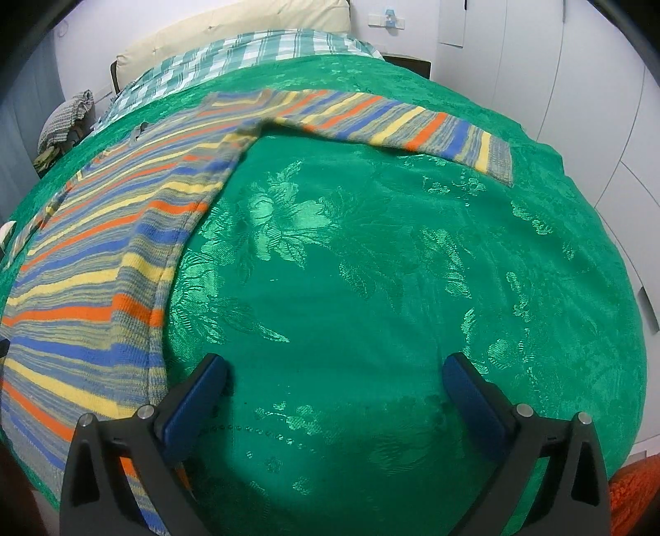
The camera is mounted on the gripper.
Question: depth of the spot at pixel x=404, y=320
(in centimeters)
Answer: Roughly 10.3 cm.

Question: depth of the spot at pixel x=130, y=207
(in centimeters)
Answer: Roughly 15.9 cm.

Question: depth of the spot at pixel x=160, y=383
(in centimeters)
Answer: Roughly 8.3 cm.

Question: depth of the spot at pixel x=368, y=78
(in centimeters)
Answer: Roughly 32.3 cm.

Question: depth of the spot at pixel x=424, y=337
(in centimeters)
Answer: Roughly 9.8 cm.

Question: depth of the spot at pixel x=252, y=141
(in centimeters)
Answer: Roughly 20.4 cm.

